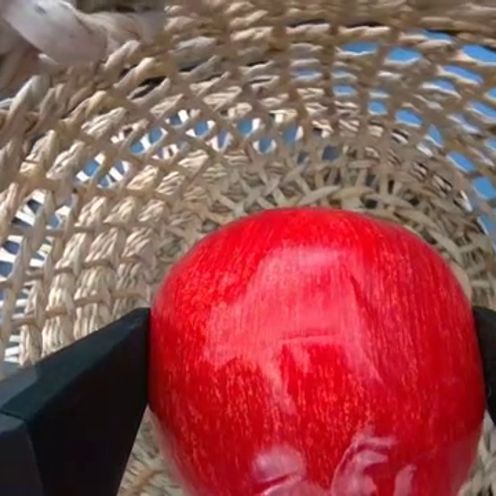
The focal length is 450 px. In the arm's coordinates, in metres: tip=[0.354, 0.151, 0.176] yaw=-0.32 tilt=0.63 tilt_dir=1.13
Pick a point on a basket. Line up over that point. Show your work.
Basket: at (488, 121)
Spot straight below the gripper: (307, 329)
Offset right in the picture ≈ 0.112 m
Offset up in the picture ≈ 0.116 m
Picture right, in the arm's axes = (cos(yaw), sin(yaw)) = (cos(-0.32), sin(-0.32)) = (0.949, -0.315)
Picture up, in the arm's axes = (-sin(yaw), cos(yaw)) = (0.315, 0.949)
Move = offset right × picture right + offset up × picture up = 0.112 × (0.949, -0.315) + 0.116 × (0.315, 0.949) = (0.143, 0.075) m
Target = tip + move = (0.354, 0.151) + (0.143, 0.075) = (0.497, 0.226) m
Distance to move = √(0.143² + 0.075²) = 0.161 m
Lined up before moving (within 0.02 m)? 0.161 ≥ 0.02, so no
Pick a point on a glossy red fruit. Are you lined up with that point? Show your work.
Glossy red fruit: at (316, 376)
Spot straight below the gripper: (307, 329)
Offset right in the picture ≈ -0.004 m
Offset up in the picture ≈ -0.012 m
Picture right, in the arm's axes = (cos(yaw), sin(yaw)) = (cos(-0.32), sin(-0.32)) = (0.949, -0.315)
Picture up, in the arm's axes = (-sin(yaw), cos(yaw)) = (0.315, 0.949)
Move = offset right × picture right + offset up × picture up = -0.004 × (0.949, -0.315) + (-0.012) × (0.315, 0.949) = (-0.008, -0.010) m
Target = tip + move = (0.354, 0.151) + (-0.008, -0.010) = (0.346, 0.141) m
Distance to move = √((-0.008)² + (-0.010)²) = 0.013 m
Lined up (within 0.02 m)? 0.013 < 0.02, so yes
